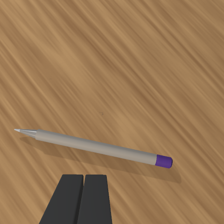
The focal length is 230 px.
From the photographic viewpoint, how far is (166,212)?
0.159 meters

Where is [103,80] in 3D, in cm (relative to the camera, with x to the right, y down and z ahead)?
(-0.7, -2.5, 17.7)

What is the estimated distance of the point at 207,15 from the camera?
189mm

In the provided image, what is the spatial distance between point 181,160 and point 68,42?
12.7cm

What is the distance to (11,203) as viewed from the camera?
6.22 inches

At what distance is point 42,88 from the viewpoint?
0.572 ft

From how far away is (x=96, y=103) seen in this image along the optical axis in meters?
0.173

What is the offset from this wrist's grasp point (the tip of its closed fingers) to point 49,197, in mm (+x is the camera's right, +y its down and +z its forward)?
(-32, 24, 63)

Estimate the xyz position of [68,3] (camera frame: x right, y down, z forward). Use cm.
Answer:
(-3.7, -9.0, 18.9)

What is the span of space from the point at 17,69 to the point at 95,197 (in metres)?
0.136

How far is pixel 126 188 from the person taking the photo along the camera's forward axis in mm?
162

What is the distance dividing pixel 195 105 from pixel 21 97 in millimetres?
133

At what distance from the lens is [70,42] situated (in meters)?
0.182

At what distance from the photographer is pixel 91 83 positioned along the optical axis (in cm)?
17.6

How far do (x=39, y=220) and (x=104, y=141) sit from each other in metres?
0.071

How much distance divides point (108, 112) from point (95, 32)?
67mm

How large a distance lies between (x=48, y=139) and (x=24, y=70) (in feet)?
0.198

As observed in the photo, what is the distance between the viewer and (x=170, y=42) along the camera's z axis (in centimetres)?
18.4

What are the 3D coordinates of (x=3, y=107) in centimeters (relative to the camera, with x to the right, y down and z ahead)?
(-8.2, -0.4, 17.1)
